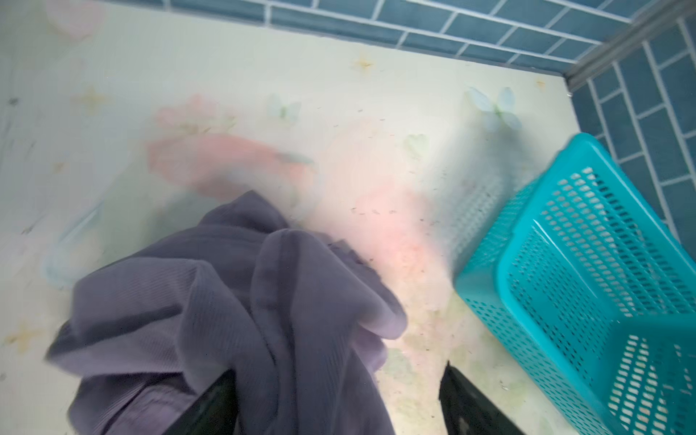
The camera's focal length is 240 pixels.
Please tell me the depth of the basket @ column 526, row 264 as seen from the camera.
0.371 m
Could you estimate how much farther the spot at pixel column 617, row 387 is from the camera than the spot at pixel column 143, row 149?
0.109 m
Report the depth value at the spot at pixel column 91, row 190.
0.230 m
What's the as-the-crow-flies distance from the spot at pixel column 326, row 116 to the basket @ column 526, row 264?
0.361 m
How far into the scene is the spot at pixel column 287, row 214, counting from the camera?
0.279 m
Tell which is farther away: the spot at pixel column 508, row 144 or the spot at pixel column 326, row 116.
the spot at pixel column 508, row 144
What's the camera's distance to the spot at pixel column 585, row 184?
0.322 m
